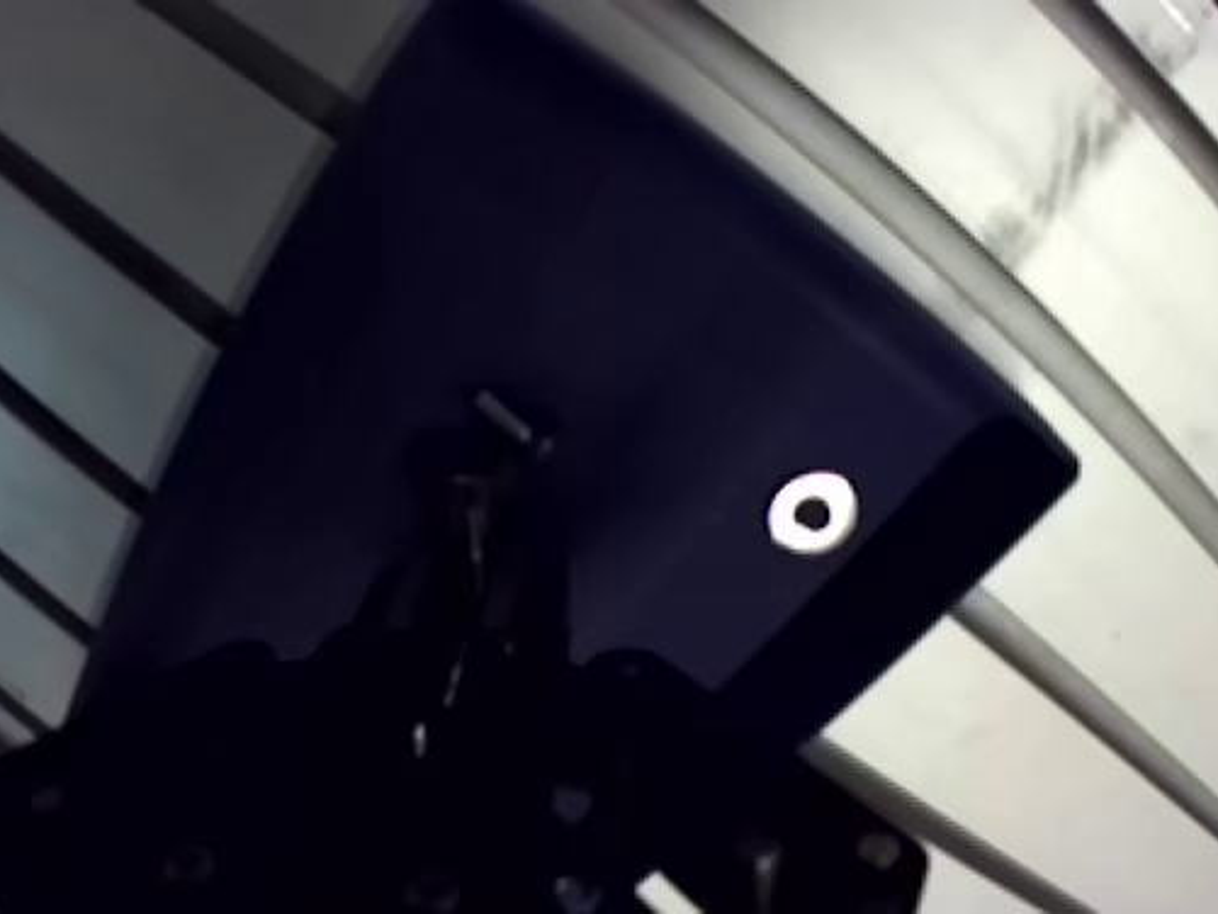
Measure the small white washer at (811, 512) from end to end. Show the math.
True size ~ 1.7 cm
Edges: (769, 512), (856, 512)
Size in pixels = 856 - 769 = 87 px
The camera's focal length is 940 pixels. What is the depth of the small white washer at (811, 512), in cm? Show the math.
Depth = focal length * true size / size in pixels = 940 * 1.7 / 87 = 18.4 cm
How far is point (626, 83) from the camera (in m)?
0.134
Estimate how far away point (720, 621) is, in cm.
18.7
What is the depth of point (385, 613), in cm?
14.4
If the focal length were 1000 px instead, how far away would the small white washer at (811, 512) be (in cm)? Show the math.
Depth = focal length * true size / size in pixels = 1000 * 1.7 / 87 = 19.5 cm
